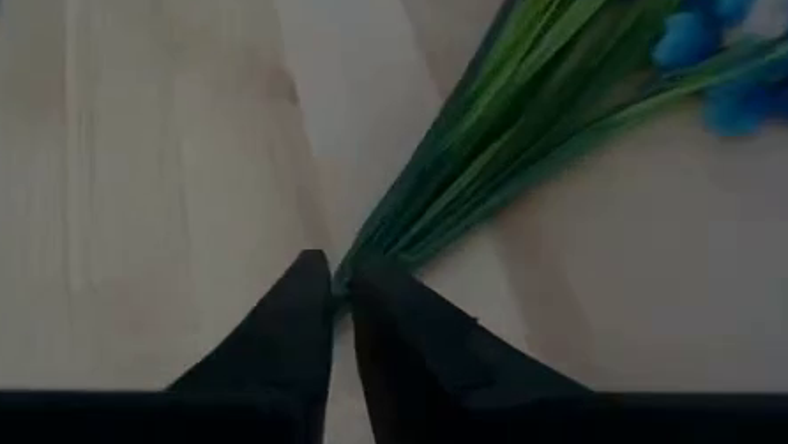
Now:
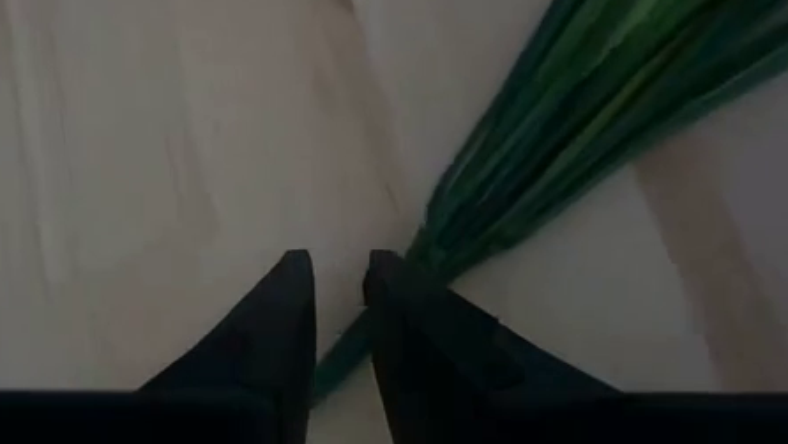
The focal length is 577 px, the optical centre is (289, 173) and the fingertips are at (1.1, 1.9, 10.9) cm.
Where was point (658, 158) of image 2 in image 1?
[507, 223]
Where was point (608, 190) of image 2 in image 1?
[471, 243]
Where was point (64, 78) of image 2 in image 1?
[99, 149]
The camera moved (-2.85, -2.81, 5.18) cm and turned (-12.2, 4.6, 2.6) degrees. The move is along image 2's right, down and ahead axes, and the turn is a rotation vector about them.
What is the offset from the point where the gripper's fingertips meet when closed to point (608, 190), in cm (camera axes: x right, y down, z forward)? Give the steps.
Match in image 1: (471, 243)
Lens distortion: small
Corrected for the turn = (471, 243) rotated by (12.2, -4.6, -2.6) degrees = (421, 112)
Parallax in x = 421 - 608 = -187 px
Pixels from centre = 421 - 289 = 132 px
Depth = (focal length * move right - pixels from centre * move ahead) / parallax = (577 * (-2.85) - 132 * 5.18) / (-187) = (-1644.45 - 683.76) / (-187) = -2328.21 / (-187) = 12.5 cm
Right of the camera = (x - centre x) * depth / focal length = (608 - 289) * 12.5 / 577 = 6.9 cm
Down from the camera = (y - centre y) * depth / focal length = (190 - 173) * 12.5 / 577 = 0.4 cm
Offset = (right, down, depth) - fingertips = (6.9, 0.4, 12.5) - (1.1, 1.9, 10.9) = (5.8, -1.5, 1.6) cm
Between the fingers? no
